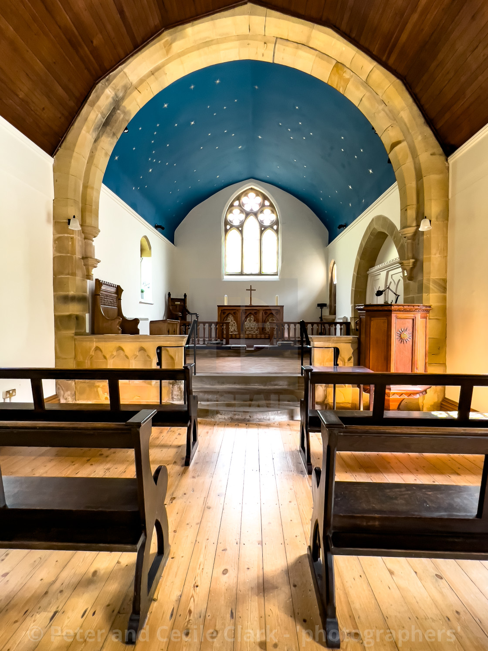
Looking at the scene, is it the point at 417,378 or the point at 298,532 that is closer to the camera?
the point at 298,532

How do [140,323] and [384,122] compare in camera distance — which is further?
[140,323]

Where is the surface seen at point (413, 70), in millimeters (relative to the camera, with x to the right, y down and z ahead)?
(1908, -2875, 4281)

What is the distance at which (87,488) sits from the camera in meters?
1.60

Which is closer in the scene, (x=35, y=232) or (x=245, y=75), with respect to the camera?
(x=35, y=232)

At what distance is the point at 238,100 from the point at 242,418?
5948mm

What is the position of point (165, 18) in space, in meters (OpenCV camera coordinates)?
(-0.95, -3.75, 4.63)

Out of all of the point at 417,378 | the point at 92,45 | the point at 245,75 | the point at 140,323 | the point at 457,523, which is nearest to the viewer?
the point at 457,523

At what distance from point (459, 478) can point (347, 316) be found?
6725 millimetres

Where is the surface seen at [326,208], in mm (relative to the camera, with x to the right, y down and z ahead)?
(2203, -3109, 10133)

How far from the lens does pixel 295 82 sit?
614 cm

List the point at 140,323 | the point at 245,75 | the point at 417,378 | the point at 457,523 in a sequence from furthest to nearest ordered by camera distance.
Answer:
the point at 140,323
the point at 245,75
the point at 417,378
the point at 457,523

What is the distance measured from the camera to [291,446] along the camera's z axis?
131 inches

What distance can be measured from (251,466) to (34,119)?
170 inches

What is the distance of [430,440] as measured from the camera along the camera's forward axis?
1.24 metres

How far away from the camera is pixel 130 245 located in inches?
293

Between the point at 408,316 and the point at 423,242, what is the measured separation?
1137 millimetres

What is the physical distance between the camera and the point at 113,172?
20.7 feet

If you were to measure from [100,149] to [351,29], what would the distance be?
3424 millimetres

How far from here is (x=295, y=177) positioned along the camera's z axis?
9.80m

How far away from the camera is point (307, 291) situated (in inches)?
452

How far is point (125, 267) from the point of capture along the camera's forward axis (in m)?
7.14

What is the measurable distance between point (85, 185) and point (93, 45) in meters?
1.55
